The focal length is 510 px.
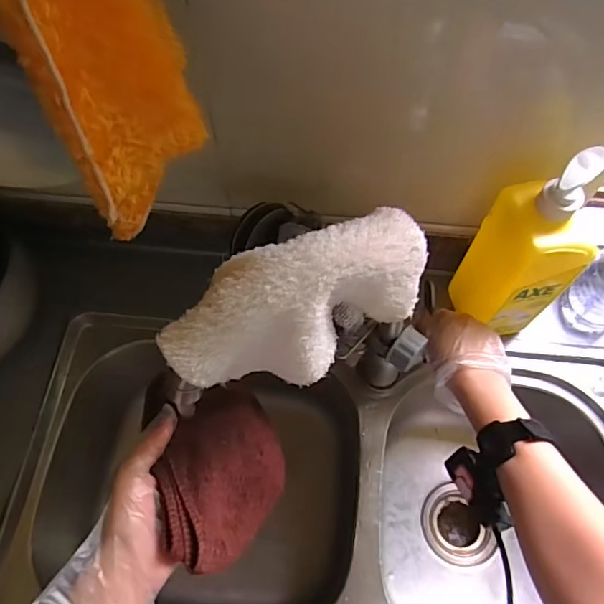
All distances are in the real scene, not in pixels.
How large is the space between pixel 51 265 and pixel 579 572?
2.057 feet

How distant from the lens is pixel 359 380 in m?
0.649

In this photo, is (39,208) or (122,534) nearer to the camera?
(122,534)

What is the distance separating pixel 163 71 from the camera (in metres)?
0.306

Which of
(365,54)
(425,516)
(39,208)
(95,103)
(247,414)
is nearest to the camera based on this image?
(95,103)

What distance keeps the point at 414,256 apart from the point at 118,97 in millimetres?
208

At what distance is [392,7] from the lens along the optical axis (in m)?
0.541

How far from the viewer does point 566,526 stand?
34.3cm

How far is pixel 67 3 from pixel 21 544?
56.7 centimetres

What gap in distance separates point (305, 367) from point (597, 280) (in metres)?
0.428

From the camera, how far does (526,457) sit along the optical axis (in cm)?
39.8

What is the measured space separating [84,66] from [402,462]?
2.215 ft

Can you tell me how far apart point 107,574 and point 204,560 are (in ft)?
0.219

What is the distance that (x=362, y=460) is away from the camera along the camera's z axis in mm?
611

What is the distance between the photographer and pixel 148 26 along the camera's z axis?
284mm

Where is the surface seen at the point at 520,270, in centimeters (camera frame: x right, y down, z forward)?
(21.0, -3.0, 49.2)

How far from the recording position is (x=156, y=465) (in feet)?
1.308

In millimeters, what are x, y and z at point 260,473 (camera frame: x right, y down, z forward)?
(-36, 150, 449)

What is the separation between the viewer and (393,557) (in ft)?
2.350

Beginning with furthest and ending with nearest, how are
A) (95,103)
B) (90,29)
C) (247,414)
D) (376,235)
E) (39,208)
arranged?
(39,208) → (247,414) → (376,235) → (95,103) → (90,29)

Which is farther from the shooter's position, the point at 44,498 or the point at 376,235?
the point at 44,498

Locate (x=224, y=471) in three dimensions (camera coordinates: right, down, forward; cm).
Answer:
(-6.4, 14.0, 42.2)

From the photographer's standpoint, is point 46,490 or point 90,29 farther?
point 46,490
